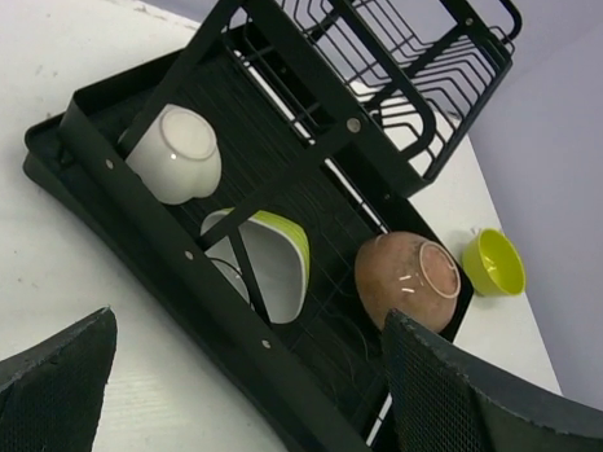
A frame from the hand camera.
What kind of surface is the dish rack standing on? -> It is standing on a white, flat surface next to a plain wall.
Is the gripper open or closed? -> Open
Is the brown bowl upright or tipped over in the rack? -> Tipped over, with its base showing
What depth does the camera see the white bowl at 176,154 at? Answer in a sentence. -> The white bowl at 176,154 has a depth from the camera of 0.427 meters.
What's the distance to the tan-brown bowl at 405,280 from the camera position? Answer in a sentence. -> The z-distance from the camera to the tan-brown bowl at 405,280 is 0.521 meters.
Find the depth of the spot at pixel 413,40. Answer in a sentence. -> The spot at pixel 413,40 has a depth from the camera of 0.842 meters.
